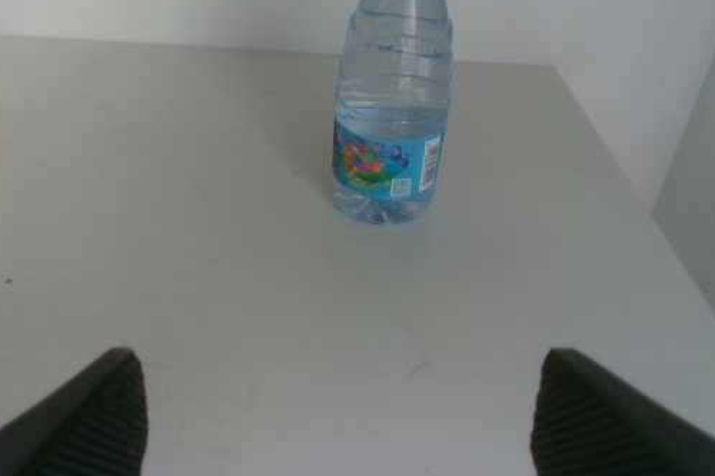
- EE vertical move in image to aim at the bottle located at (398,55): Up
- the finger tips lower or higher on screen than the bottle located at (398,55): Lower
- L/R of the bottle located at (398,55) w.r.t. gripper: Right
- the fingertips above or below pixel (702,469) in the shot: Above
